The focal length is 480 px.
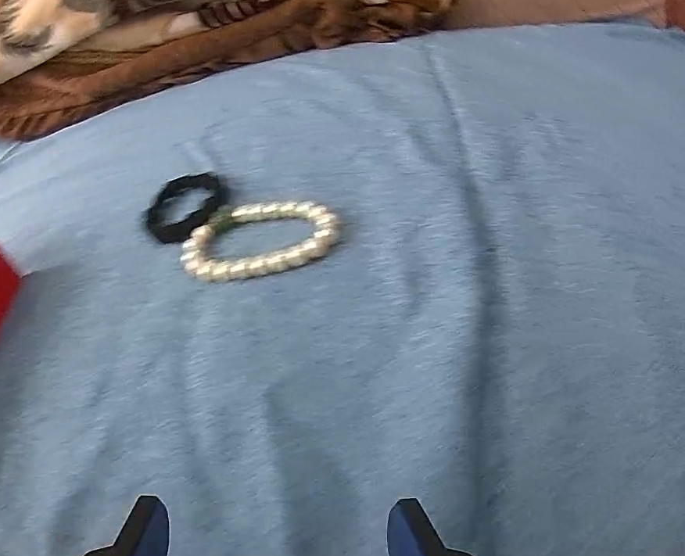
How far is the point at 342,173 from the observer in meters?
0.268

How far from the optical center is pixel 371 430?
161 millimetres

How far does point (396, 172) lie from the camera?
0.259 m

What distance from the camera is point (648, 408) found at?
0.476 feet

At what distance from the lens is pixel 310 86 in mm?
361

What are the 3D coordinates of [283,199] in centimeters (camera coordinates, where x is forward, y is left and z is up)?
(26.2, 3.1, 4.4)

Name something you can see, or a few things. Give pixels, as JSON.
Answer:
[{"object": "black hair tie", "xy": [185, 207]}]

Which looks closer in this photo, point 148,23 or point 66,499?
point 66,499

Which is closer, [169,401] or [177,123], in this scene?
[169,401]

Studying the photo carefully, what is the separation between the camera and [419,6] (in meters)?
0.409

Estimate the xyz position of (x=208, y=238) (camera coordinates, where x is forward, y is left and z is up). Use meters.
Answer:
(0.251, 0.071, 0.022)

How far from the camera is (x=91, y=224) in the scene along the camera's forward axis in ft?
0.971

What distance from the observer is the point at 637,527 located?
11.8 cm

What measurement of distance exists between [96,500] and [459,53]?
398mm

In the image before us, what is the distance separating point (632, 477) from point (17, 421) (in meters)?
0.270

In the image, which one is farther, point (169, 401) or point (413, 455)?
point (169, 401)

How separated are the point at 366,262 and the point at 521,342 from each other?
0.078 meters

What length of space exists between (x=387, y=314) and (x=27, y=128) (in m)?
0.526
